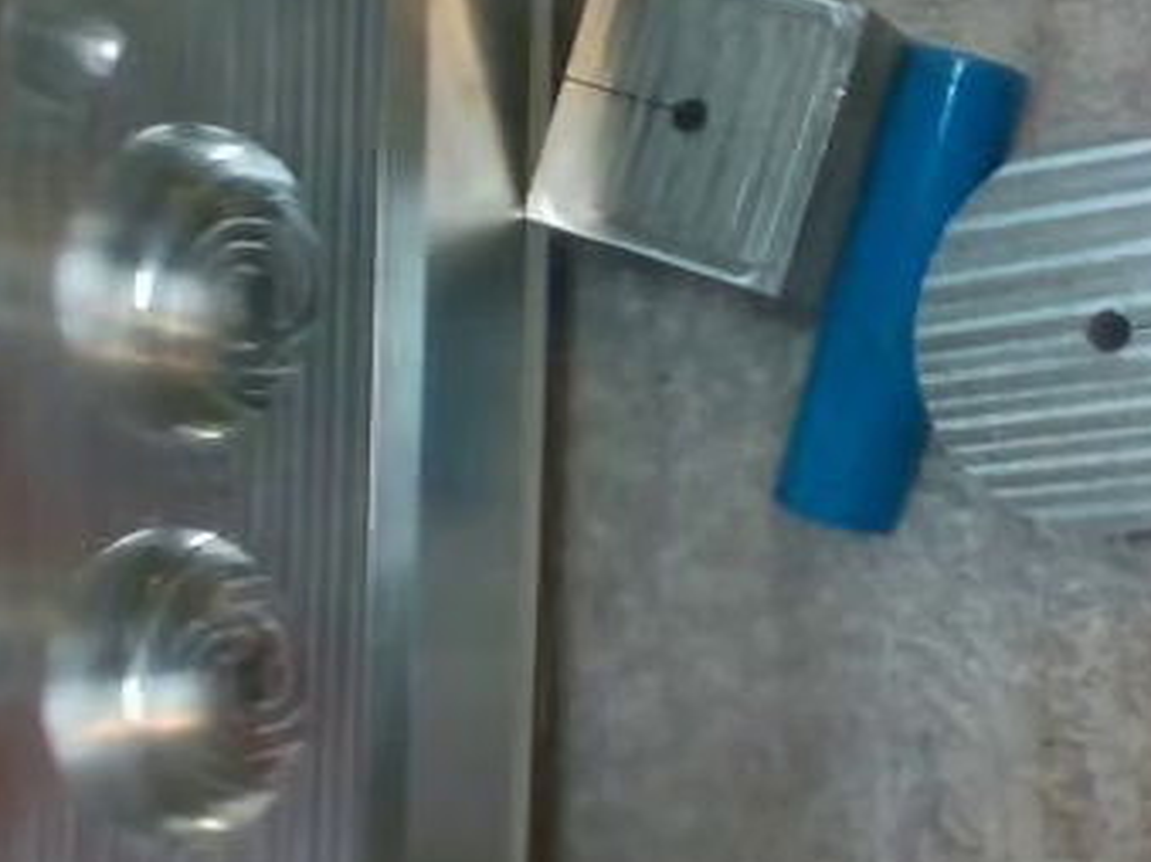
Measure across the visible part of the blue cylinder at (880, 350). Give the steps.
Real span: about 6.4 cm
Edges: (830, 526), (966, 56)
Span in pixels = sqrt((966 - 830)^2 + (526 - 56)^2) = 489 px
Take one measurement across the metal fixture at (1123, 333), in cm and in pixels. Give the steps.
Real span: about 4.7 cm
Edges: (1101, 149), (1147, 529)
Span in pixels = sqrt((1147 - 1101)^2 + (529 - 149)^2) = 383 px
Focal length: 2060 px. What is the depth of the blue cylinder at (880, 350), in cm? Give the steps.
Distance = focal length * real span / span in pixels = 2060 * 6.4 / 489 = 27.0 cm
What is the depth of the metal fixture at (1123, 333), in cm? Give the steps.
Distance = focal length * real span / span in pixels = 2060 * 4.7 / 383 = 25.3 cm
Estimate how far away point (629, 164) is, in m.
0.275
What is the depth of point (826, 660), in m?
0.294
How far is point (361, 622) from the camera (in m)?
0.257
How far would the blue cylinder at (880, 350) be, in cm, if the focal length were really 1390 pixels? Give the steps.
Distance = focal length * real span / span in pixels = 1390 * 6.4 / 489 = 18.2 cm
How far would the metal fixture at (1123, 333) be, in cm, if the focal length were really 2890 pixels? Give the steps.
Distance = focal length * real span / span in pixels = 2890 * 4.7 / 383 = 35.5 cm
